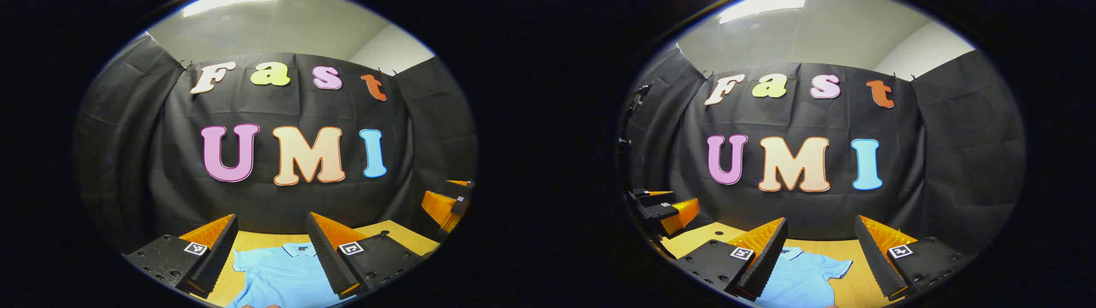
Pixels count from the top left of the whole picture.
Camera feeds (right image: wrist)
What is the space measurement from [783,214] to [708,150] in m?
0.56

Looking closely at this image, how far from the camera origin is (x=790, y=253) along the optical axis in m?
0.45

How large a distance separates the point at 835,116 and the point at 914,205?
82.9 cm

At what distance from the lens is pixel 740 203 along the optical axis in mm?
587

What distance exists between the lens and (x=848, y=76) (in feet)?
2.93

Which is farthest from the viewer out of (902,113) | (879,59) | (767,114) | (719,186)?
(879,59)

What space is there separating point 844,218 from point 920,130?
2.843ft

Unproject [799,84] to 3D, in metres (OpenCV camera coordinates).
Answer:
(-0.157, -0.570, 0.806)

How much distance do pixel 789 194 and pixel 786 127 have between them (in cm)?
39.8

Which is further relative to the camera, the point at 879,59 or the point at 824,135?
the point at 879,59

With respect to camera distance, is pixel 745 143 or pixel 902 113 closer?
pixel 745 143

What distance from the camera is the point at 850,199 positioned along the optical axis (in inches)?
25.65

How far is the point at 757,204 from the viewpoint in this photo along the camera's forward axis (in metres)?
0.61

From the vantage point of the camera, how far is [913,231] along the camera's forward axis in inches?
25.47

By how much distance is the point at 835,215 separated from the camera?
25.01 inches

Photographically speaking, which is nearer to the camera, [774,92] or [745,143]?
[745,143]

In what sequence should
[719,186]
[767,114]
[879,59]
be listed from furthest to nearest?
[879,59] → [767,114] → [719,186]

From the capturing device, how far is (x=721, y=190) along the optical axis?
21.93 inches

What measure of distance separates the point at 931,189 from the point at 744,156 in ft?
3.67

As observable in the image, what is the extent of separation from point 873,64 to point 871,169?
2010 mm

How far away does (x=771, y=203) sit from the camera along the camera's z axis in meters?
0.62

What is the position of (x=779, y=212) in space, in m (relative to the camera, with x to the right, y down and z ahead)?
(-0.214, 0.314, 0.616)

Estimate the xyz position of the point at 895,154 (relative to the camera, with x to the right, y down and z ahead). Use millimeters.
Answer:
(435, -19, 737)
